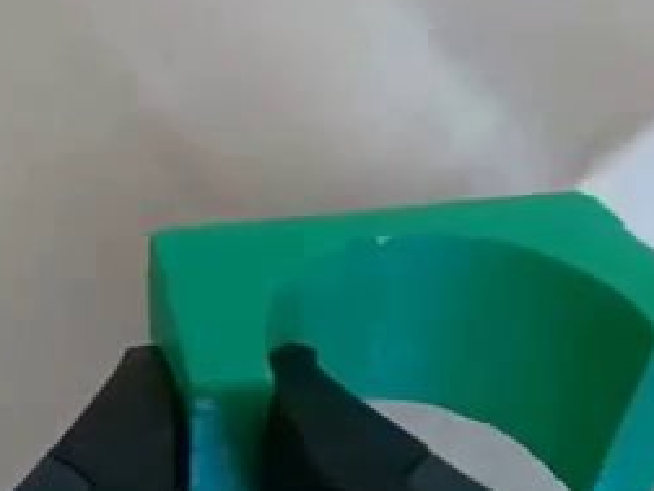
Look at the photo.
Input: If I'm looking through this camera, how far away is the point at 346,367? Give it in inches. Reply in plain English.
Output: From where the picture was taken, the point at 346,367 is about 4.8 inches away.
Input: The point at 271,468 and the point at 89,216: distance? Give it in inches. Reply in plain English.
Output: The point at 271,468 and the point at 89,216 are 3.1 inches apart.
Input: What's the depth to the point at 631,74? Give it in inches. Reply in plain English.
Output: Seen from the camera, the point at 631,74 lies at a depth of 6.3 inches.
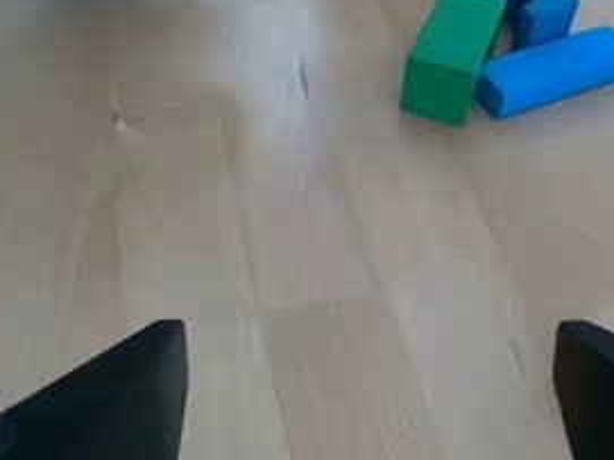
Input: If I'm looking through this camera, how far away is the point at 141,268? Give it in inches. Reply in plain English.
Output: From where the picture was taken, the point at 141,268 is about 10.7 inches away.
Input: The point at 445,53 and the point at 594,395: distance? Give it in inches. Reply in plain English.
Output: The point at 445,53 and the point at 594,395 are 9.3 inches apart.
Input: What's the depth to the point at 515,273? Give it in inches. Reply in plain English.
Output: Seen from the camera, the point at 515,273 lies at a depth of 10.7 inches.
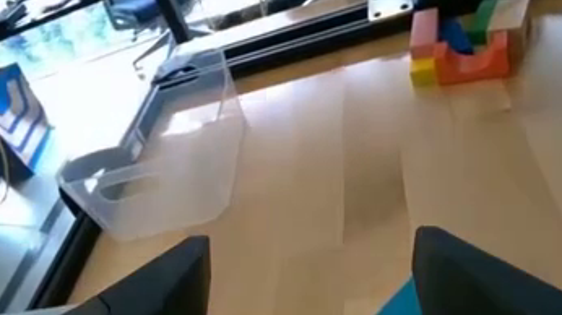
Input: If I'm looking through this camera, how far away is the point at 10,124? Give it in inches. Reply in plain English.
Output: From where the picture was taken, the point at 10,124 is about 104.7 inches away.
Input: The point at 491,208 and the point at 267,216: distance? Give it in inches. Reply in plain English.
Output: The point at 491,208 and the point at 267,216 are 6.7 inches apart.
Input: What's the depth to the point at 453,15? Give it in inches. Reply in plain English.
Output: Seen from the camera, the point at 453,15 lies at a depth of 23.2 inches.
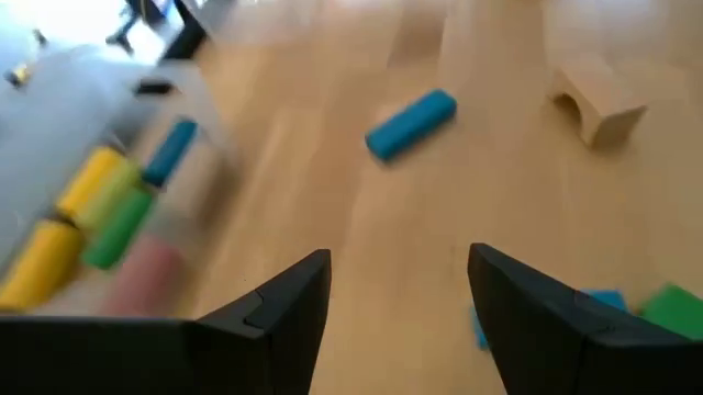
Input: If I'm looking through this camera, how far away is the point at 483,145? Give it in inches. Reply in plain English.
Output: From where the picture was taken, the point at 483,145 is about 10.7 inches away.
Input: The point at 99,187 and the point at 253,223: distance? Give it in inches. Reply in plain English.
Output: The point at 99,187 and the point at 253,223 are 5.1 inches apart.
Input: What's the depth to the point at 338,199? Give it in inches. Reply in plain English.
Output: Seen from the camera, the point at 338,199 lies at a depth of 10.7 inches.
